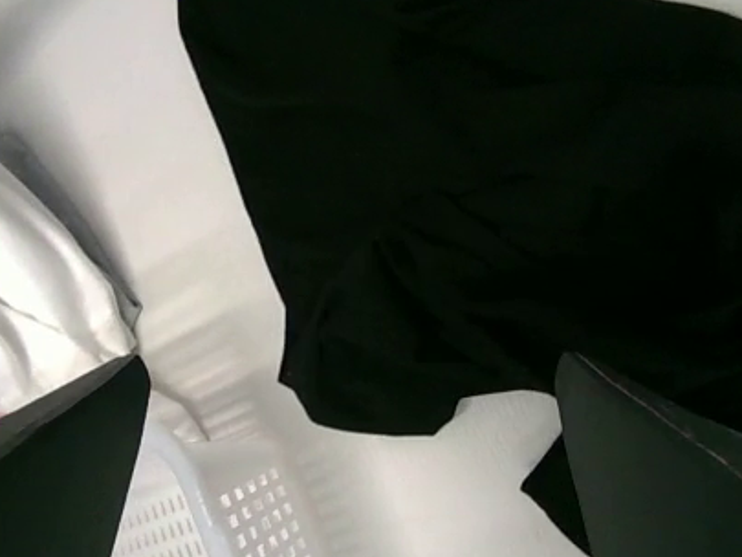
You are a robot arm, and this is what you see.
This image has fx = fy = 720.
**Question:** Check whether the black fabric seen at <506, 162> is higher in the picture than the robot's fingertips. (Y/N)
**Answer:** Y.

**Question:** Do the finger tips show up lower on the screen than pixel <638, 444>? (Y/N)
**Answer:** N.

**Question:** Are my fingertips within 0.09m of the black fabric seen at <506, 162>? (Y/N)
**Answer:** N.

